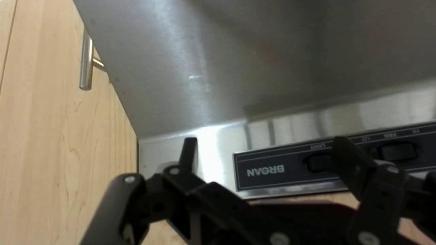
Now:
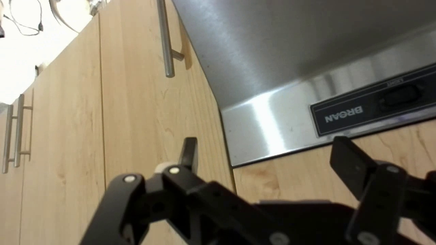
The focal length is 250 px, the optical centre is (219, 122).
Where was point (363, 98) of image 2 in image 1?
[287, 157]
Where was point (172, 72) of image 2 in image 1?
[89, 85]
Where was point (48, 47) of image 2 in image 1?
out of view
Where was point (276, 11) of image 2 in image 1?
[206, 50]
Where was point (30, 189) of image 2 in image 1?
out of view
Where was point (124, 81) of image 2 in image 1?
[31, 80]
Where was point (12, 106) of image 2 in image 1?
out of view
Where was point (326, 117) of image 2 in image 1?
[248, 171]
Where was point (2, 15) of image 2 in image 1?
out of view
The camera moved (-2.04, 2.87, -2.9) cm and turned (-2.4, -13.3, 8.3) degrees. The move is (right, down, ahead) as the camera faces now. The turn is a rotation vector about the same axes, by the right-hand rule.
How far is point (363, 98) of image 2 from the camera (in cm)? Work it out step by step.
In image 1: (287, 157)
Lens distortion: small
Corrected for the turn = (287, 157) rotated by (2.4, 13.3, -8.3) degrees = (358, 134)
Parallax in y = 134 − 98 = 36 px
Pixels from centre = 134 − 122 = 12 px
Depth = (focal length × move down − pixels from centre × move ahead) ÷ parallax = (250 × 2.87 − 12 × (-2.9)) ÷ 36 = (717.5 − (-34.8)) ÷ 36 = 752.3 ÷ 36 = 20.9 cm
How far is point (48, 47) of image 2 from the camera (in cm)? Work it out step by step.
In image 1: out of view, so can't triangulate
Estimated depth ≈ 132.2 cm
